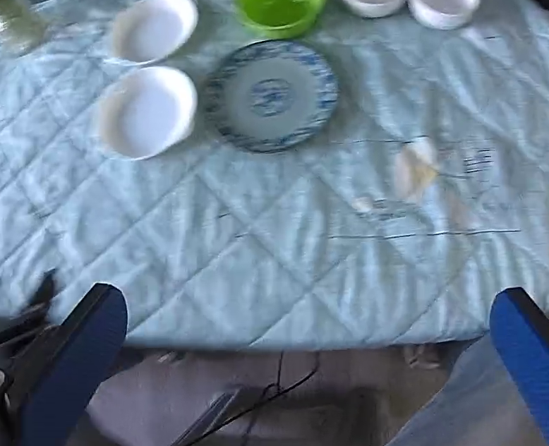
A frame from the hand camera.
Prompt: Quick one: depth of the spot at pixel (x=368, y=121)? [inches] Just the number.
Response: 20.0

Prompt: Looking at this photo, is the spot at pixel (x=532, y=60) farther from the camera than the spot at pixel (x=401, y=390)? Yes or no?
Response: no

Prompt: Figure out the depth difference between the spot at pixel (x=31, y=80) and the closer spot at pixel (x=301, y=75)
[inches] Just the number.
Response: 3.7

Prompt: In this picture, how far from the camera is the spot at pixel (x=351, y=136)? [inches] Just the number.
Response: 20.0

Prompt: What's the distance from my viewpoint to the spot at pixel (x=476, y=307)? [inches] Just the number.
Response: 17.0

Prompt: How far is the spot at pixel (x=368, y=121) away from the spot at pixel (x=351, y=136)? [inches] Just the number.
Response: 1.2

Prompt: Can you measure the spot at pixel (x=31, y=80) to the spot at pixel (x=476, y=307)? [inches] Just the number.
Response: 29.6

